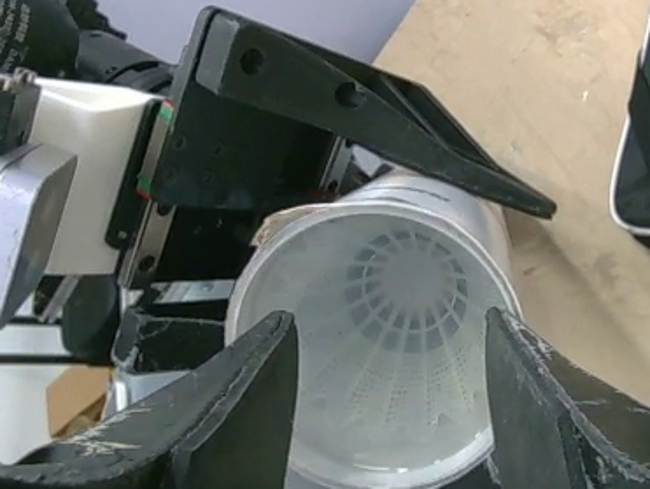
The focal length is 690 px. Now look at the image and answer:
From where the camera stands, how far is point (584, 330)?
41.4 centimetres

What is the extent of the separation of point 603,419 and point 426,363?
86mm

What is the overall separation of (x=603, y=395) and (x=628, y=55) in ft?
1.397

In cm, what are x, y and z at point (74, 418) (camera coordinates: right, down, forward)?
(-93.2, 65.1, 268.5)

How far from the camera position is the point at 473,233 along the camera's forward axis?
0.486 ft

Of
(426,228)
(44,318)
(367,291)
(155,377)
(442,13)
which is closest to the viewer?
(426,228)

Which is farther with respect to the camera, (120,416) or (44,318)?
(44,318)

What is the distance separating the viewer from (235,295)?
6.00 inches

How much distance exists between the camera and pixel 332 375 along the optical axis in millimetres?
167

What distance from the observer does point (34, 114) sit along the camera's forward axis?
18.7 cm

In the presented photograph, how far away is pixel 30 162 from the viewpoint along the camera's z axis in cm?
17.6

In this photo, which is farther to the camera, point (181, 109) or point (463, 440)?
point (181, 109)

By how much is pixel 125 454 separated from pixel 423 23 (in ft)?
2.181

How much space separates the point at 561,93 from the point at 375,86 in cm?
29.8

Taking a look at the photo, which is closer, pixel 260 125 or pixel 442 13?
pixel 260 125

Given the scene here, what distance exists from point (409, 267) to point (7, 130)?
0.101 m

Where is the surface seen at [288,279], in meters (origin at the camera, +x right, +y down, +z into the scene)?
(-0.008, 0.008, 0.159)

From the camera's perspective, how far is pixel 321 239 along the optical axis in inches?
6.15

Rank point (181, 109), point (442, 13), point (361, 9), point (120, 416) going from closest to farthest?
1. point (120, 416)
2. point (181, 109)
3. point (442, 13)
4. point (361, 9)

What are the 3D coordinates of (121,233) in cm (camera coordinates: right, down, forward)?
(-6.3, -0.3, 22.4)

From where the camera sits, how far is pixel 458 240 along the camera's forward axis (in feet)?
0.468

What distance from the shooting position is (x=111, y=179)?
0.214 m
